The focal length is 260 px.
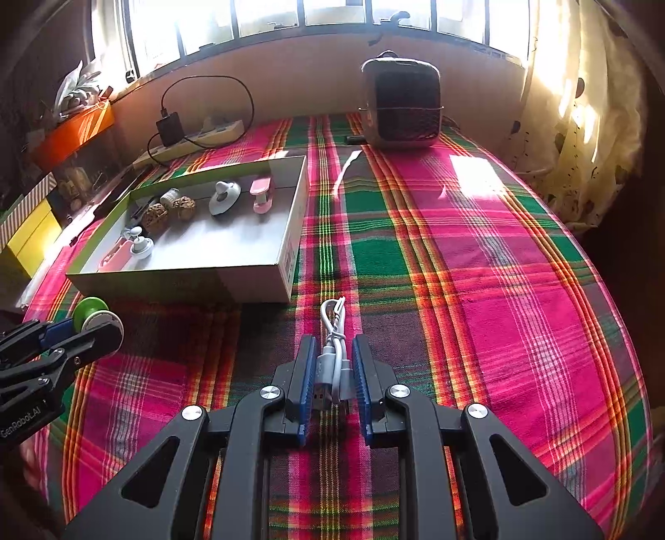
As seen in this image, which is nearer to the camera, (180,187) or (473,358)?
(473,358)

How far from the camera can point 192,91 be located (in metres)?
0.402

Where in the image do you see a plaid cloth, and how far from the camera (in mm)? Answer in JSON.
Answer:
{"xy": [477, 270], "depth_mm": 169}

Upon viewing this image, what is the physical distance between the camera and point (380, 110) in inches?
10.47

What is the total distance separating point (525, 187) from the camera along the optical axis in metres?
0.256

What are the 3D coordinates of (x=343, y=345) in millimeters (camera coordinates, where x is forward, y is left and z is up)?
(121, -6, -32)

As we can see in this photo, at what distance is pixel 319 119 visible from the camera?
45.3 centimetres

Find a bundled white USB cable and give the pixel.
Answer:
(332, 349)

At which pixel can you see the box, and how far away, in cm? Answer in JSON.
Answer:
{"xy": [287, 258], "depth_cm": 15.4}

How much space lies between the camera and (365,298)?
161 millimetres

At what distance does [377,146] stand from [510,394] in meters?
0.323

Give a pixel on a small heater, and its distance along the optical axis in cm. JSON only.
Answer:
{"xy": [401, 104], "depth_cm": 26.1}

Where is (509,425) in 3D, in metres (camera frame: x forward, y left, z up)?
(0.097, -0.098, -0.080)

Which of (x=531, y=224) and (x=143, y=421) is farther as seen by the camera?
(x=531, y=224)

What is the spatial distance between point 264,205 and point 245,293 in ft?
0.328

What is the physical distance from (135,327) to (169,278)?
2.37 inches

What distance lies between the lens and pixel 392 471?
9.4cm

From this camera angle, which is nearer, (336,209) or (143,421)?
(143,421)

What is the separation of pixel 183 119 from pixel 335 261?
57.8 centimetres

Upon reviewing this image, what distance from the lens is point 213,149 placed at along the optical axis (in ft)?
1.276

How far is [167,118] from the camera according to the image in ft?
1.177
